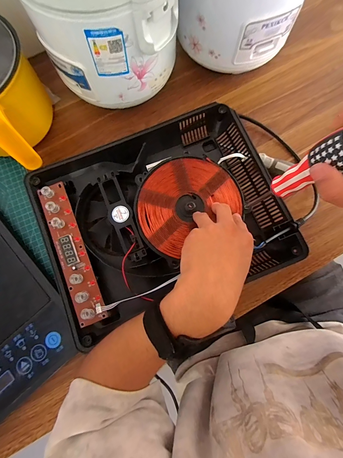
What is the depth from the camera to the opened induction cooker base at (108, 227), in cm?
36.8
